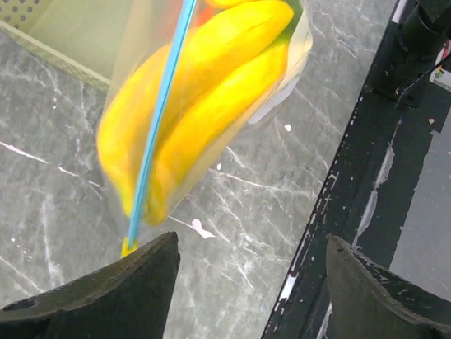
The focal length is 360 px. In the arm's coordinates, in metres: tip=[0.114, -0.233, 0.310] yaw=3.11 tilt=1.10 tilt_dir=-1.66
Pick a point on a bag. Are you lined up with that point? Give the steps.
Bag: at (248, 41)
Spot straight below the gripper: (237, 265)
Offset right in the image ~ -0.001 m
Offset up in the image ~ 0.126 m
Image right, in the arm's axes = (cos(yaw), sin(yaw)) = (cos(3.11), sin(3.11)) = (-1.000, 0.032)
Image up, in the arm's axes = (-sin(yaw), cos(yaw)) = (-0.032, -1.000)
Move = offset right * image right + offset up * image up = -0.001 * (-1.000, 0.032) + 0.126 * (-0.032, -1.000) = (-0.003, -0.126) m
Target = tip + move = (0.114, -0.233) + (-0.003, -0.126) = (0.111, -0.359) m
Length of the move = sqrt((-0.003)**2 + (-0.126)**2) = 0.126 m
Lined up (within 0.02 m)? 0.126 >= 0.02, so no
